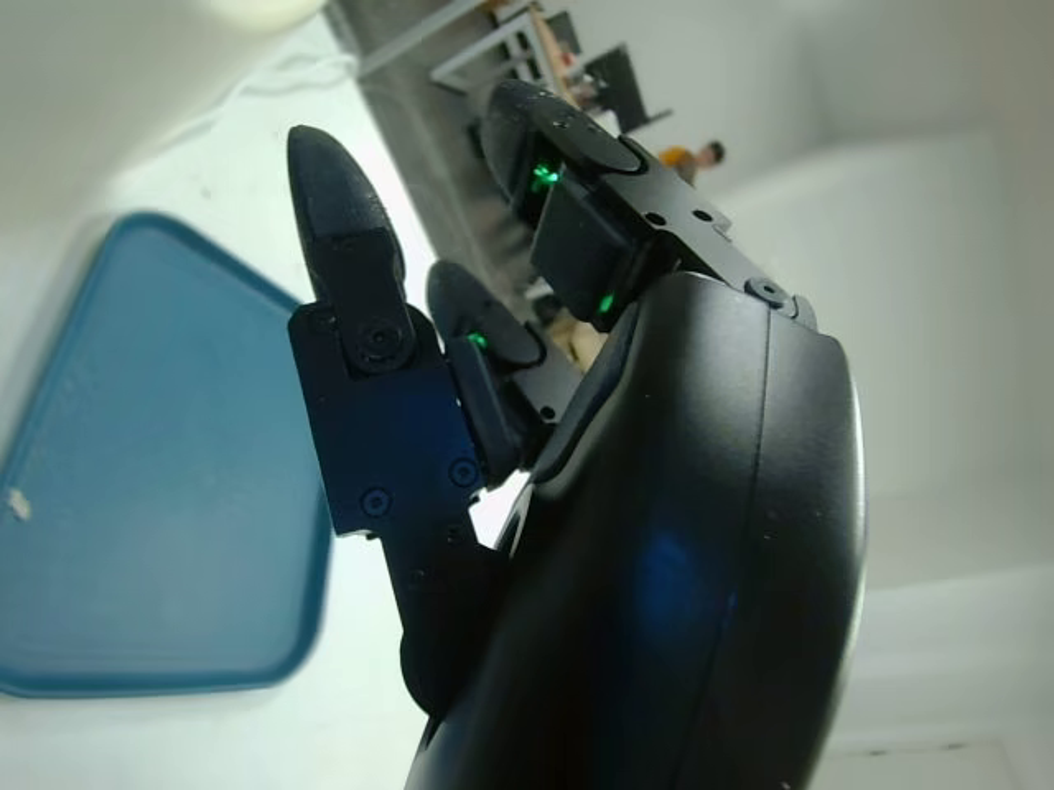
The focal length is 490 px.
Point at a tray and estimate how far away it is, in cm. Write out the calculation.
Location: (147, 542)
Opposite edges: (165, 216), (165, 693)
Size in pixels = 693 − 216 = 477 px
Physical size ≈ 24.0 cm
Depth = focal length × physical size ÷ size in pixels = 490 × 24.0 ÷ 477 = 24.7 cm
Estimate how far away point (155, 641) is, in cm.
21.8
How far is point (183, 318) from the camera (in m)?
0.27
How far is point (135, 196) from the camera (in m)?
0.26
